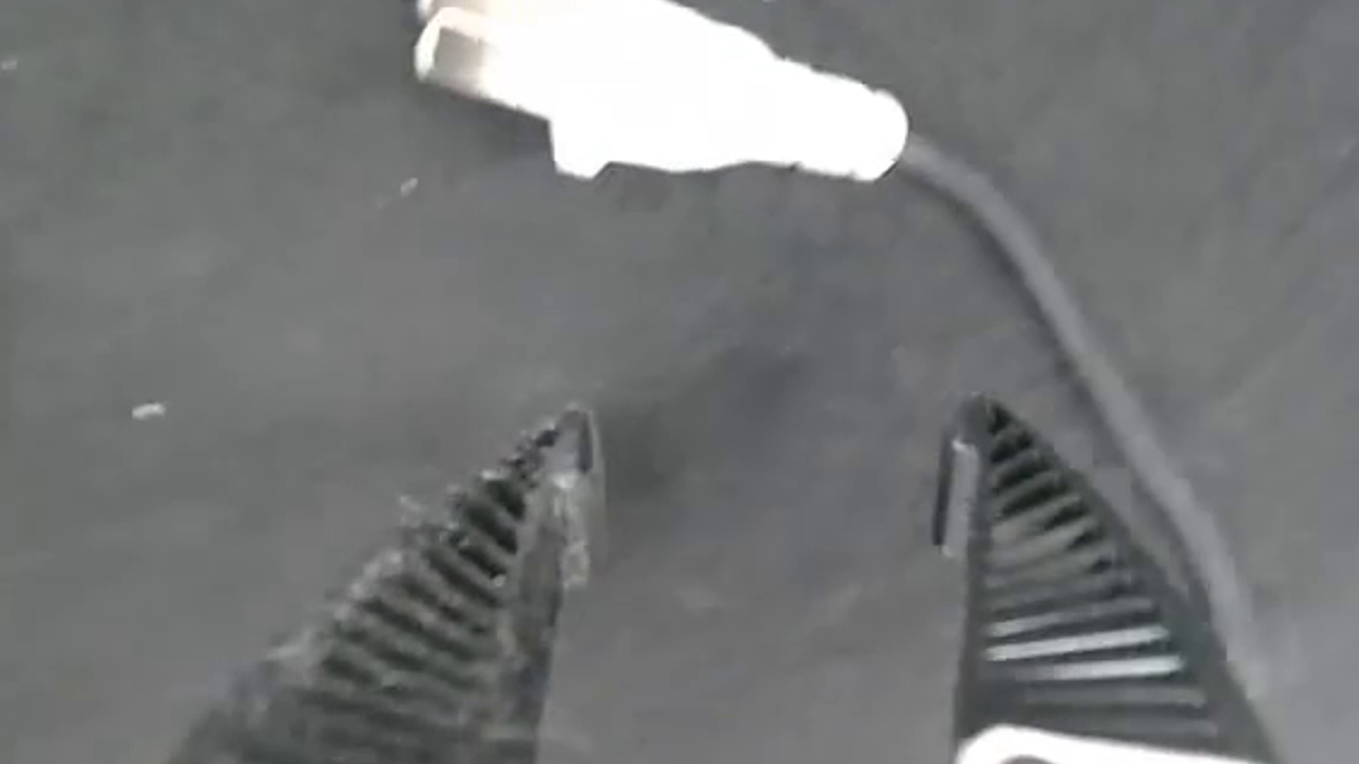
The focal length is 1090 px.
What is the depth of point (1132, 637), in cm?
9.1
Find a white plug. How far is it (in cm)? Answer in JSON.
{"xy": [637, 80], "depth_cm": 12.2}
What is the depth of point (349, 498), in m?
0.149
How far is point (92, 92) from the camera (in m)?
0.116
